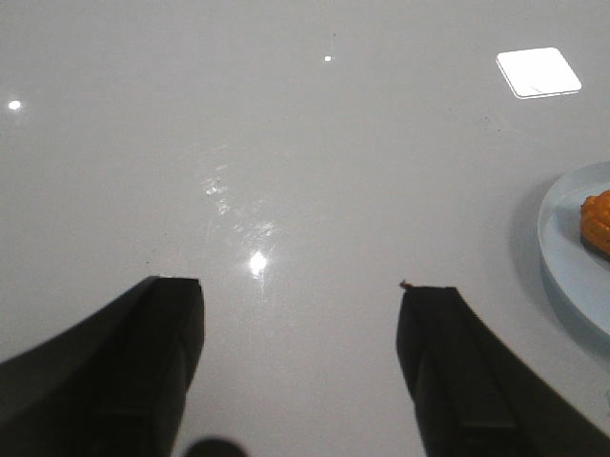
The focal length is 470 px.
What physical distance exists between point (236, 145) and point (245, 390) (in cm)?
23.8

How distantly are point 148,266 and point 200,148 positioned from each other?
13.6 centimetres

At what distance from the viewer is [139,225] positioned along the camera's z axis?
1.359 feet

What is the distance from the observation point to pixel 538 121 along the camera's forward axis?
46.9 centimetres

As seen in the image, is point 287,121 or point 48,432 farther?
point 287,121

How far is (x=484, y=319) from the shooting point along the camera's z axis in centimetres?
35.0

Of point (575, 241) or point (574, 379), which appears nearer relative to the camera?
point (574, 379)

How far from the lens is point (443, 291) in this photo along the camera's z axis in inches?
4.26

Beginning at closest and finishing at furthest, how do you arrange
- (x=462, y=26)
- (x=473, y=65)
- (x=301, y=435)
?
(x=301, y=435) → (x=473, y=65) → (x=462, y=26)

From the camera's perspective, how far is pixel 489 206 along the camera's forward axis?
1.349 ft

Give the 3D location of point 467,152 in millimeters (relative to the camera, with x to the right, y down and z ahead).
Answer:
(155, -52, 449)

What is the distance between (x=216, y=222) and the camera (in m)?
0.41

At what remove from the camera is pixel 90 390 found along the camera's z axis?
0.07 m

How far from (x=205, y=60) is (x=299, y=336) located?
14.00 inches

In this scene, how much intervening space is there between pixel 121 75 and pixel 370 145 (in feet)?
0.99

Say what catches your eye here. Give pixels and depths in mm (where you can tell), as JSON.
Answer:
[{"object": "corn", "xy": [599, 220]}, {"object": "plate", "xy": [561, 257], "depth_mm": 376}]

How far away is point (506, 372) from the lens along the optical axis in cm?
8.2

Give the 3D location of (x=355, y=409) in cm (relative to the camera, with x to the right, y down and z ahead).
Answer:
(3.4, 13.6, 31.6)
